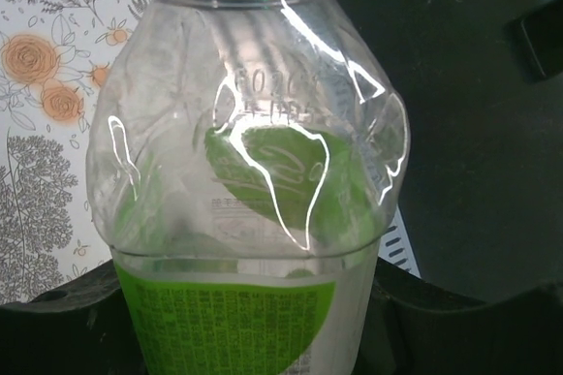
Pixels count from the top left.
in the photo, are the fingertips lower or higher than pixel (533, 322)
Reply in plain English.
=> In the photo, the fingertips appear higher than pixel (533, 322).
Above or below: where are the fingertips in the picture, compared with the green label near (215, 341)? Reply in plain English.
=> The fingertips appear above the green label near (215, 341) in the picture.
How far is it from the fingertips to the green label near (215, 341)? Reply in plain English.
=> The straight-line distance between the gripper tips and the green label near (215, 341) is 0.084 m.
